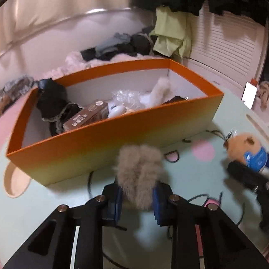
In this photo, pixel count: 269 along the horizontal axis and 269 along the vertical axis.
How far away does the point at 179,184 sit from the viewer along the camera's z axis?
120 millimetres

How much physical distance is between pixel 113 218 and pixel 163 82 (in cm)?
17.6

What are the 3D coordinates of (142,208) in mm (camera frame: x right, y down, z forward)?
(7, 58, 89)

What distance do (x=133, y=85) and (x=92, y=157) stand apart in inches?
5.95

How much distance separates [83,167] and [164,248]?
0.112 metres

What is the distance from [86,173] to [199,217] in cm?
11.7

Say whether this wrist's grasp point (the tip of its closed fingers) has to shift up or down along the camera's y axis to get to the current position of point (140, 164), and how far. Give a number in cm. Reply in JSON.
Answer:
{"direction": "up", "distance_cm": 1.9}

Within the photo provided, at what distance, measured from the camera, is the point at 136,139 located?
0.117 meters

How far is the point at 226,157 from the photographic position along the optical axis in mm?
138

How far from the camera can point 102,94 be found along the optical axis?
0.660ft

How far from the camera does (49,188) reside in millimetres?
115

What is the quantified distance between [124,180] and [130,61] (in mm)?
175

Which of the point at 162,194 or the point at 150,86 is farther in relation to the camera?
the point at 150,86

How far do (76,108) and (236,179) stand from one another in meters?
0.194

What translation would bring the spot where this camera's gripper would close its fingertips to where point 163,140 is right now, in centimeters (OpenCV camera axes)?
(3.1, -3.4, 1.2)

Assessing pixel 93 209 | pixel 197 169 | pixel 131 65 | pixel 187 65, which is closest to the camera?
pixel 93 209

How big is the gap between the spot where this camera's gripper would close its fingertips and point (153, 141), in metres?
0.039

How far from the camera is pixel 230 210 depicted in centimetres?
9.2

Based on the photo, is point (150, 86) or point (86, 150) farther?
point (150, 86)

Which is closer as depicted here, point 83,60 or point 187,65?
point 83,60

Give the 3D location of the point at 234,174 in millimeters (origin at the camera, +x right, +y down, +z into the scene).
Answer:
(93, 36, 88)

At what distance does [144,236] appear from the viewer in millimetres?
86

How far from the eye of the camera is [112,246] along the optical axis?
0.261 ft

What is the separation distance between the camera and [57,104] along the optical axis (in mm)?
136

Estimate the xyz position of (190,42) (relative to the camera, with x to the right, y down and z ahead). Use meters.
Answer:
(0.432, -0.728, 0.739)

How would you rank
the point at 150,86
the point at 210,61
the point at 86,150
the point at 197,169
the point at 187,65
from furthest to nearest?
the point at 187,65 > the point at 210,61 > the point at 150,86 > the point at 197,169 > the point at 86,150

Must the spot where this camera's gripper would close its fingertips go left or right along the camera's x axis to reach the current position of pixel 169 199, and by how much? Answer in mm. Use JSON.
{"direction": "right", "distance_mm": 21}
